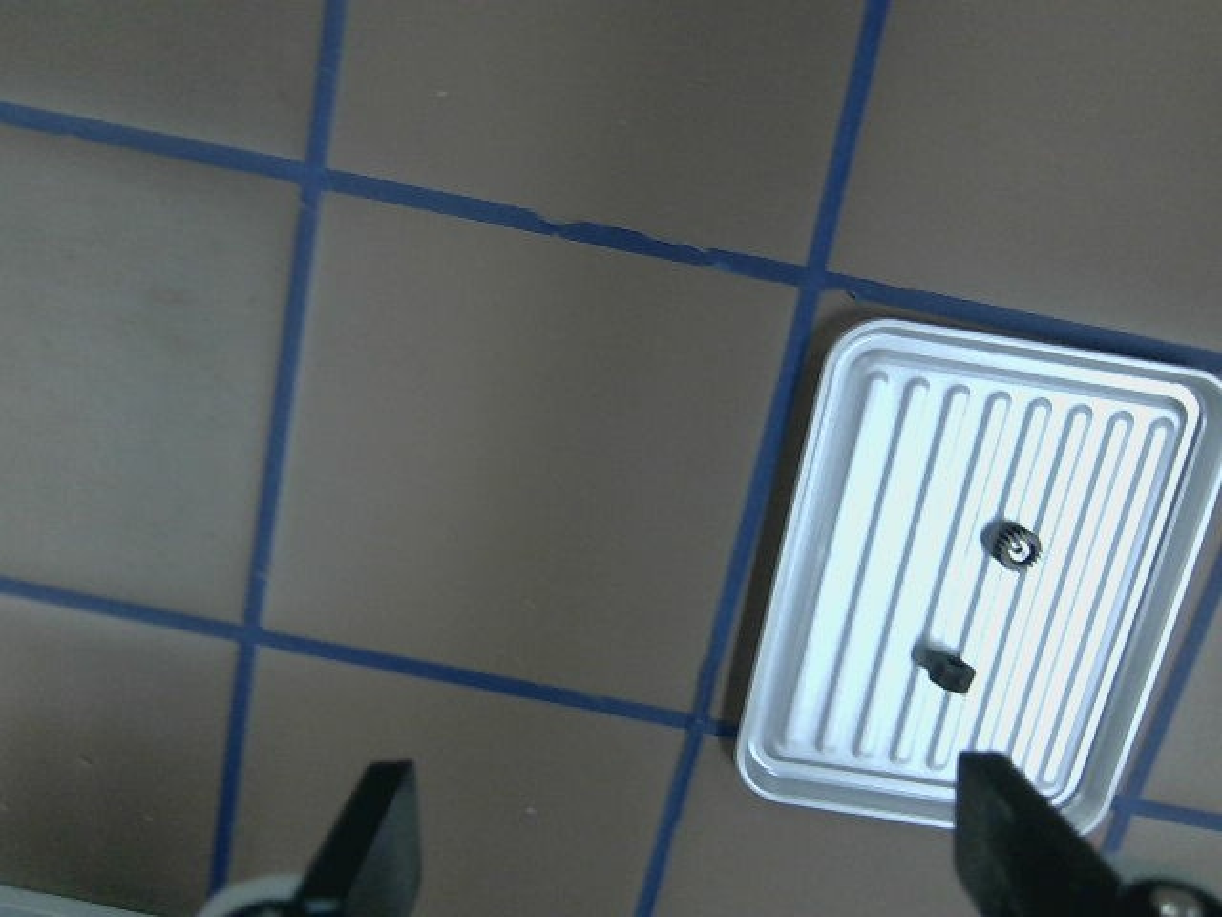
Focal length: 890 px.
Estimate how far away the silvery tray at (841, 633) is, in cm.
47.0
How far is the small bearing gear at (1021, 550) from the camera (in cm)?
42.6
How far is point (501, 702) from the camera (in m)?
0.477
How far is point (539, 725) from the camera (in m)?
0.479
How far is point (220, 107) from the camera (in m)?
0.411
